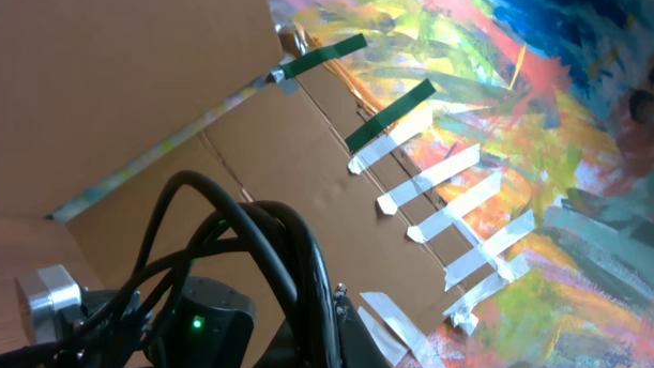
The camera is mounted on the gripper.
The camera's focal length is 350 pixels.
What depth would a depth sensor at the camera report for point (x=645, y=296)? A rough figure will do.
about 35 inches
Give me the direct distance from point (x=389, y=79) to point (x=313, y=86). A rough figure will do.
about 9 inches
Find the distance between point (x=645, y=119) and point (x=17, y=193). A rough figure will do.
about 64 inches
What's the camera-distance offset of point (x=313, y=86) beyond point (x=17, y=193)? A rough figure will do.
about 11 inches
